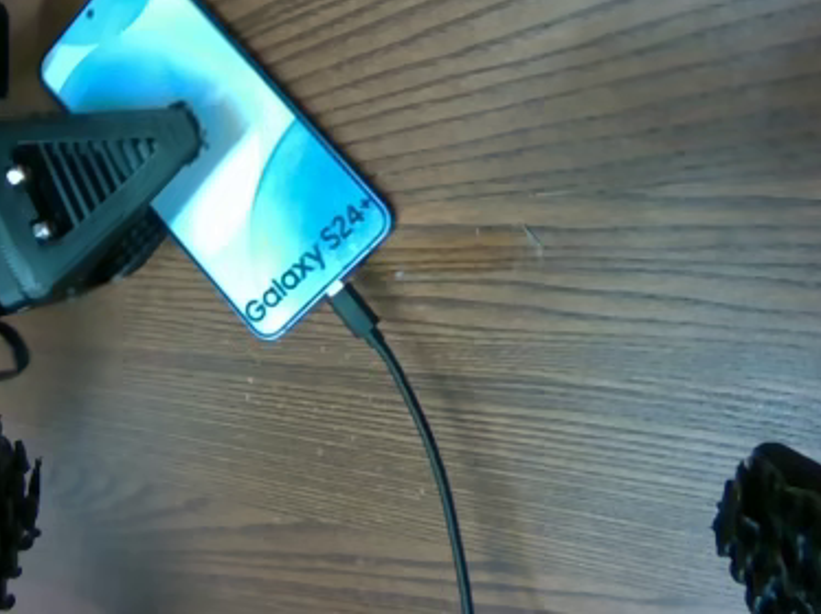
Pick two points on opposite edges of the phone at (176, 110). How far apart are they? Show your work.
Real size ~ 16.4 cm
Endpoints: (84, 9), (332, 282)
Apparent size = sqrt((332 - 84)**2 + (282 - 9)**2) = 369 px
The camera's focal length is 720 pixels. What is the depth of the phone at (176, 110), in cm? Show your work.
Depth = focal length * real size / apparent size = 720 * 16.4 / 369 = 32.0 cm
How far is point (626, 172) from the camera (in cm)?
22.9
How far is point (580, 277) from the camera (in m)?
0.249
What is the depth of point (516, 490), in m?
0.291
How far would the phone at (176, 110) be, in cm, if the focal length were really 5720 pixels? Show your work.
Depth = focal length * real size / apparent size = 5720 * 16.4 / 369 = 254.2 cm
